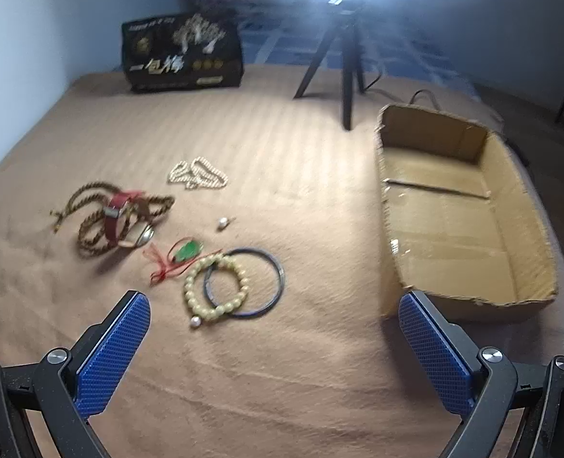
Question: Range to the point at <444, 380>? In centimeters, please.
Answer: Around 7.1 cm.

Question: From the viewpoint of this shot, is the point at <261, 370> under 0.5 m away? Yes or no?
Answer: Yes.

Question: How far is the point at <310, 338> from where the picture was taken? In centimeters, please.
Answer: Around 23.1 cm.

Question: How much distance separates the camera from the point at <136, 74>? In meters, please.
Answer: Around 0.469 m.

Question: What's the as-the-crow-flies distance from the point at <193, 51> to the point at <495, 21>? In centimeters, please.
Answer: Around 175.8 cm.

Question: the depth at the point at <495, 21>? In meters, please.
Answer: Around 1.056 m.

